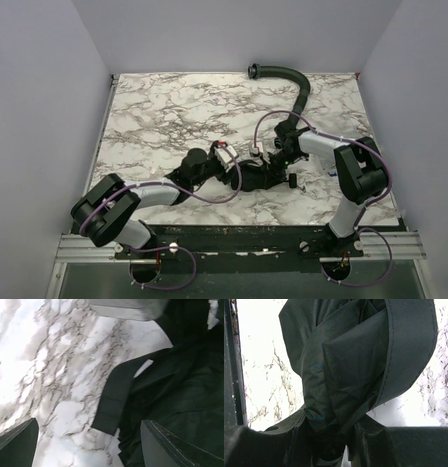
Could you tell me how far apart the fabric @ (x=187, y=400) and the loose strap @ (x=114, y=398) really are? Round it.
Close to 6 centimetres.
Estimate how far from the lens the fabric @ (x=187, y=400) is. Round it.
18 centimetres from the camera.
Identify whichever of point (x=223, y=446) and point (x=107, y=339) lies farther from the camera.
point (x=107, y=339)
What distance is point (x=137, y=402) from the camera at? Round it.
19 centimetres or so.
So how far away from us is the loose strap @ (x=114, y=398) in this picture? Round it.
About 19 centimetres from the camera.
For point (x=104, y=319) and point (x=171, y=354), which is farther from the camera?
Point (x=104, y=319) is more distant.
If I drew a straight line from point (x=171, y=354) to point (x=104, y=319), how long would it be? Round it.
About 13 centimetres, straight-line.
